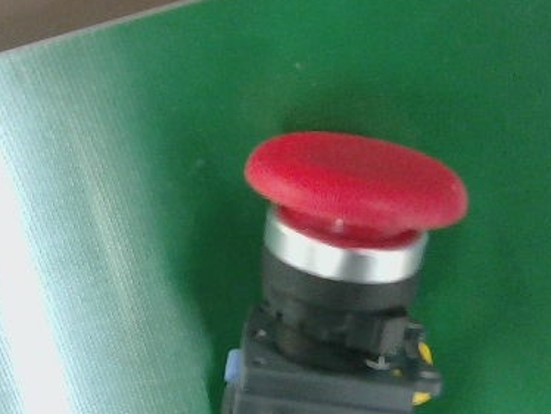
Estimate the distance from the camera to the spot at <360, 311>. Answer in a sentence.
From where the picture was taken, the spot at <360, 311> is about 12.3 centimeters away.
What's the range from the camera to the spot at <237, 198>? Answer in a sentence.
The estimated depth of the spot at <237, 198> from the camera is 14.1 centimeters.
Could you check if the spot at <28, 230> is closer to the camera than 30 centimeters?
Yes
How much extra depth does the spot at <111, 252> have over the spot at <414, 174>? Answer in a sentence.
From the viewpoint, the spot at <111, 252> is farther than the spot at <414, 174> by approximately 2.0 centimeters.
Camera-to-spot at <534, 18> range? Answer in a sentence.
The spot at <534, 18> appears at a camera distance of 13.2 centimeters.
What's the camera depth reading for the spot at <367, 84>? Answer in a sentence.
From the viewpoint of this photo, the spot at <367, 84> is 13.5 centimeters away.
